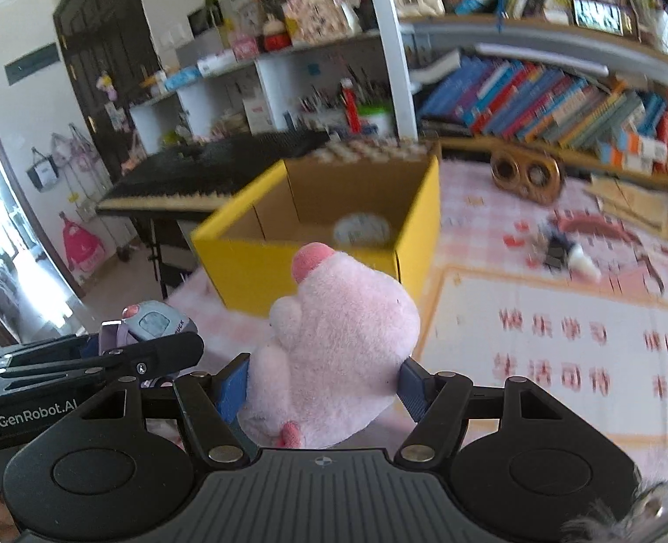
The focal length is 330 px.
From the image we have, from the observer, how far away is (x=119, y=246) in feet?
7.228

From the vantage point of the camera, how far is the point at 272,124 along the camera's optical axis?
904mm

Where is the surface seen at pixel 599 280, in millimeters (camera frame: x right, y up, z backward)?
(350, -8, -323)

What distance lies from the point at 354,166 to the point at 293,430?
0.391 metres

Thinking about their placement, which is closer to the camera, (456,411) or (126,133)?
(456,411)

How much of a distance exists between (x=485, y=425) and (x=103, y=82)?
226.2 centimetres

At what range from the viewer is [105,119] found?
1645 mm

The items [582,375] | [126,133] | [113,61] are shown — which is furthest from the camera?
[126,133]

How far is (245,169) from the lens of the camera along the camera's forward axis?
2.496 ft

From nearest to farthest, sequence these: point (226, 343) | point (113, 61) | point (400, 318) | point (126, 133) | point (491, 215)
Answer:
point (400, 318)
point (226, 343)
point (491, 215)
point (113, 61)
point (126, 133)

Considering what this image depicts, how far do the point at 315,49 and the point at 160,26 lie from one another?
840 millimetres

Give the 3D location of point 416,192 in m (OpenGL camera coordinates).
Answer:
(0.112, 0.107, -0.424)

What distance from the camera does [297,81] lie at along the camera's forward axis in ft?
3.050

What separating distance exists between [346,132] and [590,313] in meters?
0.762

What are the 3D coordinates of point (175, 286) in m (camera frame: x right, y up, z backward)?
(-0.687, -0.061, -1.301)

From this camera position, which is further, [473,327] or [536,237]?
[536,237]

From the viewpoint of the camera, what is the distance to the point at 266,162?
751 mm

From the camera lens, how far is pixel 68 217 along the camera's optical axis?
180.6cm

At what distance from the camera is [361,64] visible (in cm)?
84.8

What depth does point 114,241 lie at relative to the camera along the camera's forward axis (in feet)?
7.080

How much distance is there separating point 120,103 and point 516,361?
2184mm

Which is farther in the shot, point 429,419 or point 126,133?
point 126,133

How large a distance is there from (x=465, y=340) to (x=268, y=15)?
2.894 feet
